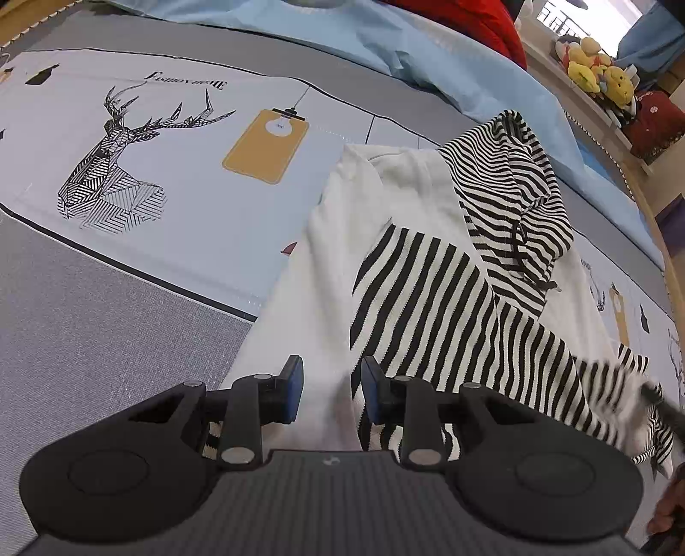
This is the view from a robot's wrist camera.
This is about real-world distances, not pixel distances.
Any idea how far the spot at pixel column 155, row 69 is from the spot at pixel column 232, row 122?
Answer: around 18.3 cm
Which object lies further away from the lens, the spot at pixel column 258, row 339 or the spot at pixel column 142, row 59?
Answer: the spot at pixel column 142, row 59
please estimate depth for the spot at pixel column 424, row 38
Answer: around 42.7 cm
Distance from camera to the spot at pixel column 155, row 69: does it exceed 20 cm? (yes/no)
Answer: yes
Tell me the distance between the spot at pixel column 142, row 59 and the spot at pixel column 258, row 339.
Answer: around 45.1 cm
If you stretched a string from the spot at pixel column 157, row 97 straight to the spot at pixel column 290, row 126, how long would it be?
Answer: around 17.0 cm
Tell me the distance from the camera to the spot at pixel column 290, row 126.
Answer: around 31.9 cm
